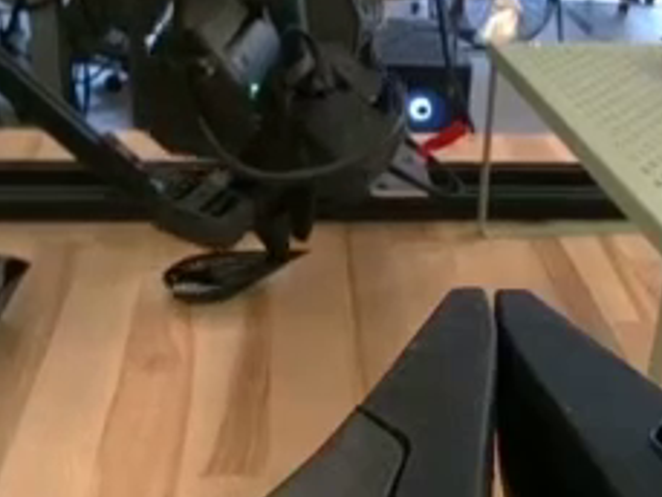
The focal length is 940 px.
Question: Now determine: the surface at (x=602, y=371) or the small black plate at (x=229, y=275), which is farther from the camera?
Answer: the small black plate at (x=229, y=275)

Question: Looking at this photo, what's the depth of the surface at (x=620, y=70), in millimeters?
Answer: 599 millimeters

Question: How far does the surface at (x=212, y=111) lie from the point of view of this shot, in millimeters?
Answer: 466 millimeters

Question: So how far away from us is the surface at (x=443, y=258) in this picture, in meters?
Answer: 0.683 meters

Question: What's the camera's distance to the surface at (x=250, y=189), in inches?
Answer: 21.7 inches

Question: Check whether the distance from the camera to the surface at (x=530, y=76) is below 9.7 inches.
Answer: no

